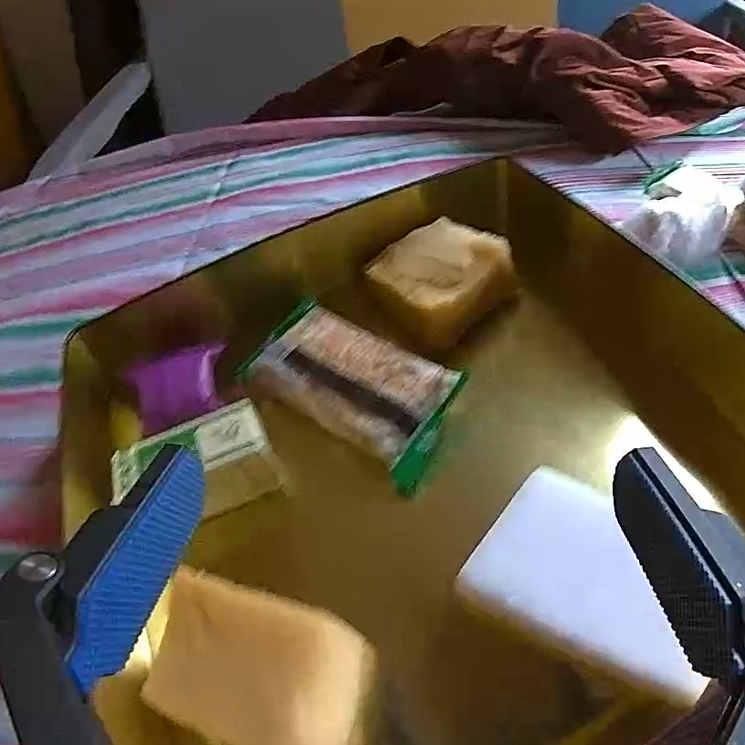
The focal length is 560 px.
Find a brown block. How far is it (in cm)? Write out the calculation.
Position in the image: (443, 276)
Edges: (389, 318), (502, 236)
Size in the image = √((502 - 389)² + (318 - 236)²) = 140 px
True size ≈ 7.2 cm
Distance from the camera = focal length × true size / size in the image = 560 × 7.2 / 140 = 28.8 cm
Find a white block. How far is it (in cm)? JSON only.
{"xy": [575, 577], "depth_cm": 16.6}
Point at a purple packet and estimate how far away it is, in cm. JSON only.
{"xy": [173, 385], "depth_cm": 25.4}
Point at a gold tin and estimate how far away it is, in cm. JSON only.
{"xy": [703, 330], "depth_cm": 22.5}
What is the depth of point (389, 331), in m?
0.30
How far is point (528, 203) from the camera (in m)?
0.32
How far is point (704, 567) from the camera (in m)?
0.07
